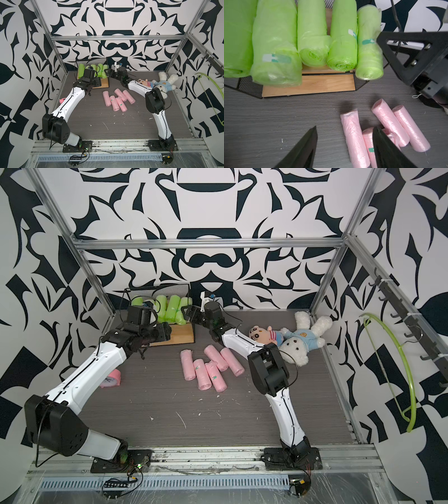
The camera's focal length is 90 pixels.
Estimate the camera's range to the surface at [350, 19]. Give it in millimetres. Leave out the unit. 156
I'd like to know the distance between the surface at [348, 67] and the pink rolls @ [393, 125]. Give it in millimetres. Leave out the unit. 257
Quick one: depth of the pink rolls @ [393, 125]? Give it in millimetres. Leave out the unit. 288
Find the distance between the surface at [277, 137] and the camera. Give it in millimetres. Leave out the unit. 275
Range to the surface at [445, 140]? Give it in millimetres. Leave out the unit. 344
